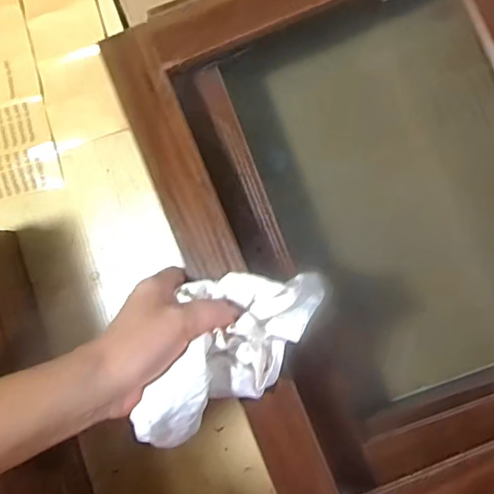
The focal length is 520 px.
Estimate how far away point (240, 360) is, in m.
0.35
